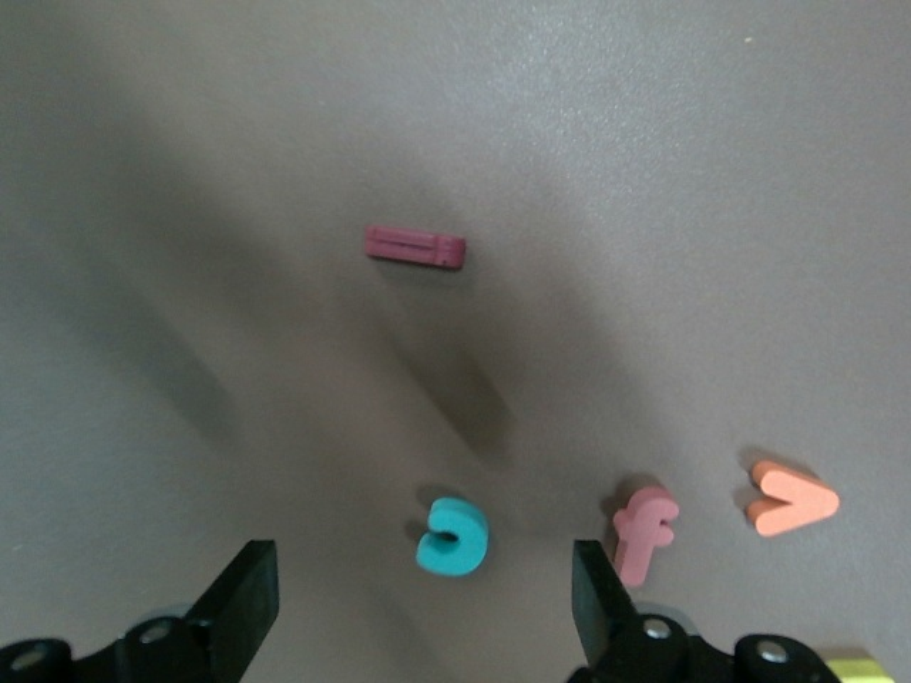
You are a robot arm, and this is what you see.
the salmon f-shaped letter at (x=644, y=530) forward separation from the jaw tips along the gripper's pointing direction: 0.3 inches.
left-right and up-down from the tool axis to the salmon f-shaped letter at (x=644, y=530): 2.7 inches to the right / 0.2 inches up.
